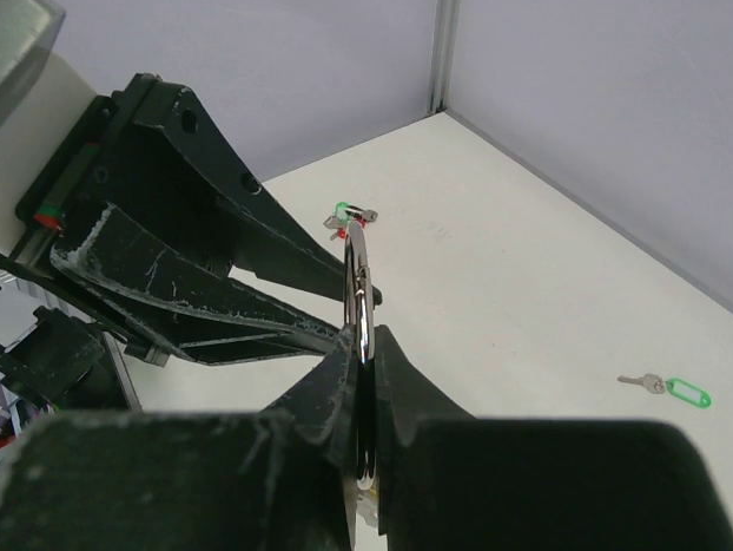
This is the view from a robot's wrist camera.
Which one is closer to the lens, point [669, 345] or point [327, 197], in this image?

Point [669, 345]

Give me the range from the camera to the back wall at [606, 100].

26 inches

Guess how far point [463, 240] is from the lens.

28 inches

Pick the farther one: point [545, 336] or point [24, 307].

Point [545, 336]

Does point [132, 181] fall at a range of less than 3 inches from the camera? Return a boolean.

False

Compute the depth of point [239, 87] in camera coordinates.

29 inches

